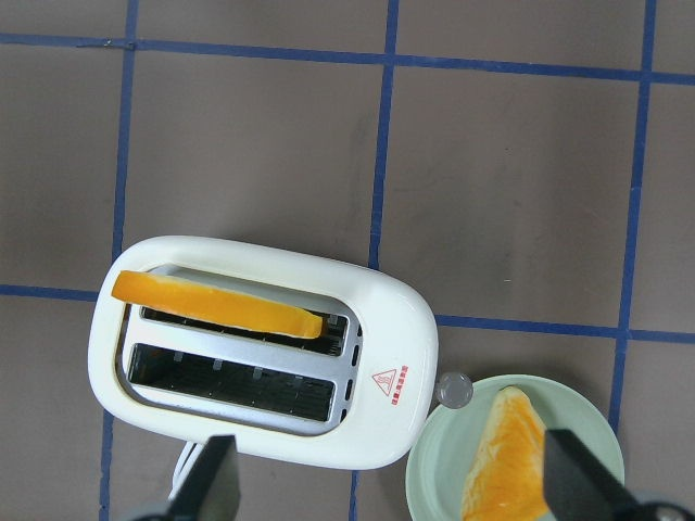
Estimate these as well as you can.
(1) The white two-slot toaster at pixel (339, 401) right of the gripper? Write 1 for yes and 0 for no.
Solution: 0
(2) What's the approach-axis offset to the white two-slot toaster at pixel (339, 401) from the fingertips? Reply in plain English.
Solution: Looking down the gripper's axis, the fingertips are behind the white two-slot toaster at pixel (339, 401) by 15.2cm.
